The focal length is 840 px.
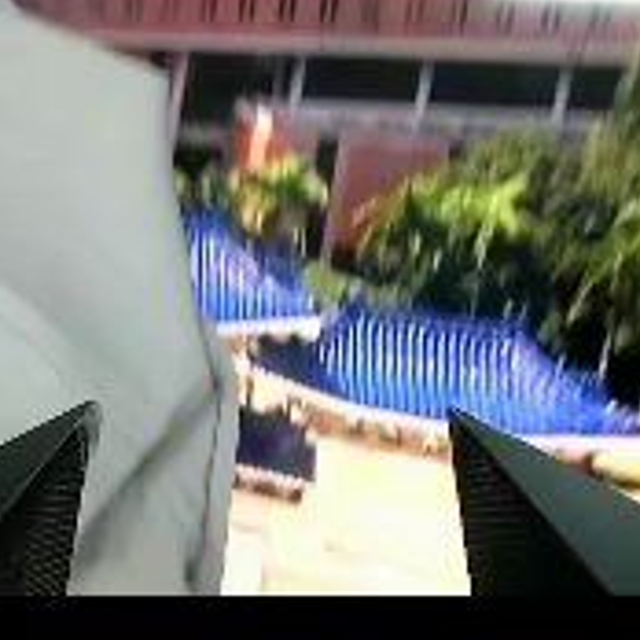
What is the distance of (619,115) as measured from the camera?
11.04 inches

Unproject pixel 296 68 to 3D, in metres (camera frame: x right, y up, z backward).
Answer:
(-0.009, 0.093, -0.311)

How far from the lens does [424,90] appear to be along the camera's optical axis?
0.298m

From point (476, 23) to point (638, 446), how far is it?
0.496 feet

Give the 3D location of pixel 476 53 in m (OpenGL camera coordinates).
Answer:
(0.053, 0.091, -0.293)

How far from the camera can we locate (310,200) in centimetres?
30.9

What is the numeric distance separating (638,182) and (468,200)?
0.175ft

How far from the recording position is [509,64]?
0.290 metres

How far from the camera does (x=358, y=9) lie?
304 mm

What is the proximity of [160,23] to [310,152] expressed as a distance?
8.1 centimetres

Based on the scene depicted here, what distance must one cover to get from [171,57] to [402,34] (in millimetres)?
90

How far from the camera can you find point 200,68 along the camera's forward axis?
12.62 inches

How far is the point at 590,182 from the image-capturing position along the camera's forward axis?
28.4 centimetres

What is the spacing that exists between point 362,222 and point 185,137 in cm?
7.7

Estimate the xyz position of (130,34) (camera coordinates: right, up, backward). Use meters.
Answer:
(-0.074, 0.112, -0.328)

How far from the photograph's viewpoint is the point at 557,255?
0.944 feet

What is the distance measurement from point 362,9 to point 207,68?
0.062m

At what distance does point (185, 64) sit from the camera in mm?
322
